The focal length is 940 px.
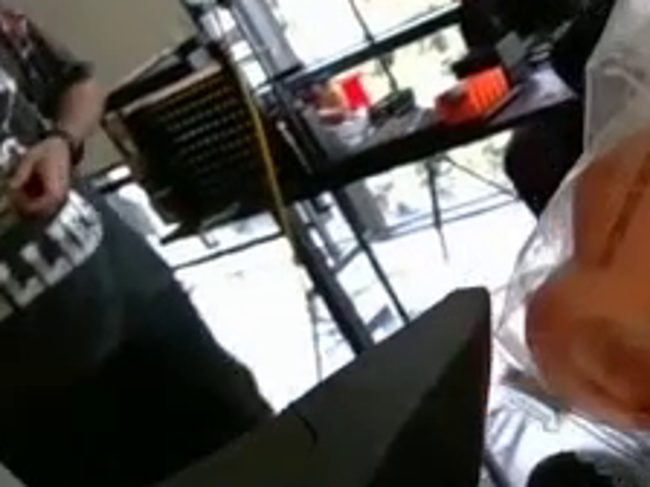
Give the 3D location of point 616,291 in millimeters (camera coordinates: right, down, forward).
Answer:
(37, 6, 115)

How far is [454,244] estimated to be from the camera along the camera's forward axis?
143.14 inches

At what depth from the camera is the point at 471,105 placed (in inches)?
77.79

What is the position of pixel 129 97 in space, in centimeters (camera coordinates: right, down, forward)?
(-46.4, -36.6, 246.2)

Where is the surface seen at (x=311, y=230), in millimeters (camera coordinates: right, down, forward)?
(-24, -40, 2776)

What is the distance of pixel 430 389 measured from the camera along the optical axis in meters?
0.08

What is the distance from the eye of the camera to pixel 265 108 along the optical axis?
7.380ft

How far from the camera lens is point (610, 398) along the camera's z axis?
116 mm

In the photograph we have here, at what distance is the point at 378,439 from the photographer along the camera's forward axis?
0.07 m

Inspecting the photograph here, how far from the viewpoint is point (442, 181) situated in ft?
12.11

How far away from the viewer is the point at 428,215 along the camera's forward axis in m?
3.77

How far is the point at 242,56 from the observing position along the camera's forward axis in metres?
2.21

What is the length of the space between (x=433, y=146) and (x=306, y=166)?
0.37m
